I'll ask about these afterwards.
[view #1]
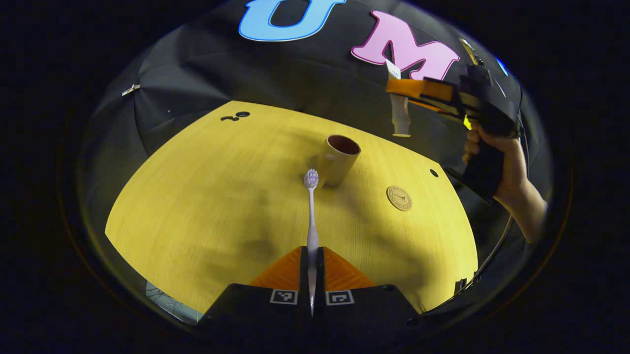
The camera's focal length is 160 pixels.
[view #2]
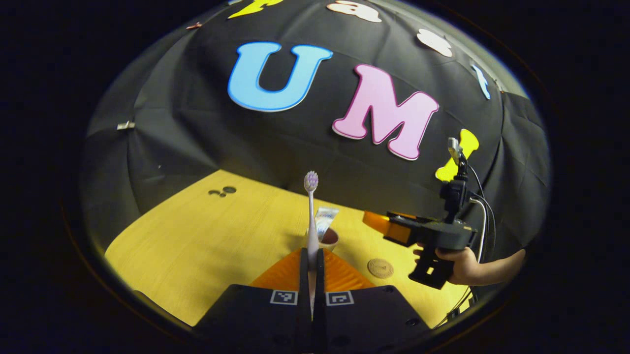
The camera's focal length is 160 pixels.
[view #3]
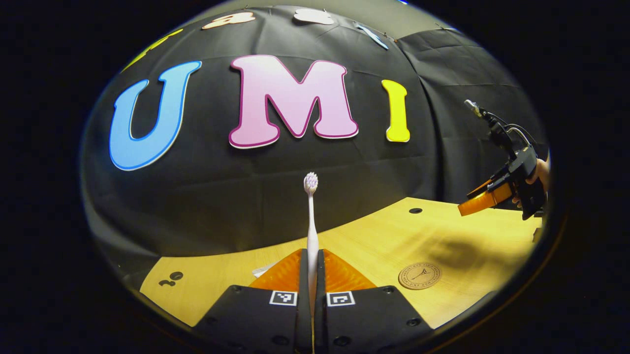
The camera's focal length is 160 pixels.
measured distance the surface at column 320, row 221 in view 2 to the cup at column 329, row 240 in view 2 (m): 0.062
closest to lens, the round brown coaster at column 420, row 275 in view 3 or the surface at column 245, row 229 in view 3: round brown coaster at column 420, row 275 in view 3
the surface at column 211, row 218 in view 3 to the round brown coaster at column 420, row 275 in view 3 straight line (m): 0.484
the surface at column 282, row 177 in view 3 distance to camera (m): 0.384
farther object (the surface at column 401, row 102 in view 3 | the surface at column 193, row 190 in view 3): surface at column 401, row 102 in view 3
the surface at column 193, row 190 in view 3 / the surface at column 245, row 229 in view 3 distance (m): 0.179
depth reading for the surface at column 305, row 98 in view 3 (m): 0.358
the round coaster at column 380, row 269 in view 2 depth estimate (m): 0.354
